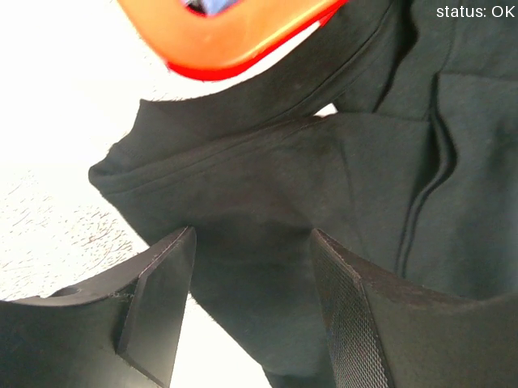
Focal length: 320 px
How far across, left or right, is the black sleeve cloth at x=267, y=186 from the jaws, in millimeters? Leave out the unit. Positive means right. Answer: 8
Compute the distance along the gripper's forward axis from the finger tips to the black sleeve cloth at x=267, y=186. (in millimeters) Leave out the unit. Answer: 21
